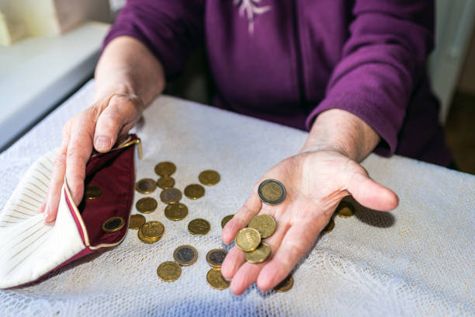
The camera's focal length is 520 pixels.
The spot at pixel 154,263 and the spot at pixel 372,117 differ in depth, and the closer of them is the spot at pixel 154,263.
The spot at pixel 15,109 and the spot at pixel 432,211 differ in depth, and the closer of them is the spot at pixel 432,211.
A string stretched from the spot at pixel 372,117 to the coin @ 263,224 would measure 16.5 cm.
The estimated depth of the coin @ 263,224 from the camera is 45.1 cm.
